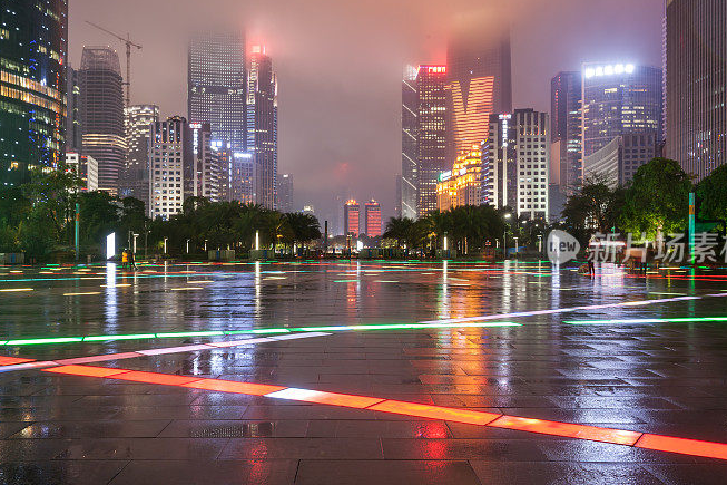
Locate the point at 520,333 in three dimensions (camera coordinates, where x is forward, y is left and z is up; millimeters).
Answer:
(11469, -3227, -1886)

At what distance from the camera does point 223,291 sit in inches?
876

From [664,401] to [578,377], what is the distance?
1.30 m

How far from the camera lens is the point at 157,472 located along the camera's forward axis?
4.20 m

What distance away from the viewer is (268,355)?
8.91m

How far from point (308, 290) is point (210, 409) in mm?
17627

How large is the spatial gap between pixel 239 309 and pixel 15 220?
55.0m

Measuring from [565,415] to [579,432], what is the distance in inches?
21.3

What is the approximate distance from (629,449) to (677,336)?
7.65m

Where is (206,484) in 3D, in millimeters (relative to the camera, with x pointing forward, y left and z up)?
(3994, 1148, -1766)

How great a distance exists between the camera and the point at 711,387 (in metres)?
6.94

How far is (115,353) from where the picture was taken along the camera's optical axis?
8969 mm

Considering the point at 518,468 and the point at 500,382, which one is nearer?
the point at 518,468

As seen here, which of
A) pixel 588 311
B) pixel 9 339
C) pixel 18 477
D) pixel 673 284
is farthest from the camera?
pixel 673 284

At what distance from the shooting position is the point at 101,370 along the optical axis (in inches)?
306

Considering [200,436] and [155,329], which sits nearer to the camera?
[200,436]

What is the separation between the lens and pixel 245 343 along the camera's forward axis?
9.95 meters

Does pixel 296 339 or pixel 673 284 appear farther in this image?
pixel 673 284

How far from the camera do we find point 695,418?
18.5 ft

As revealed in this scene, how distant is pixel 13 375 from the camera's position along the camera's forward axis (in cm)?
742

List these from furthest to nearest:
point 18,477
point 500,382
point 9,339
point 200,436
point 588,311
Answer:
1. point 588,311
2. point 9,339
3. point 500,382
4. point 200,436
5. point 18,477

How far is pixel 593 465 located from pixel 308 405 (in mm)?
2918

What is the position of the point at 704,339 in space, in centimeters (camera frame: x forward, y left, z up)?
(1082, -655, -187)
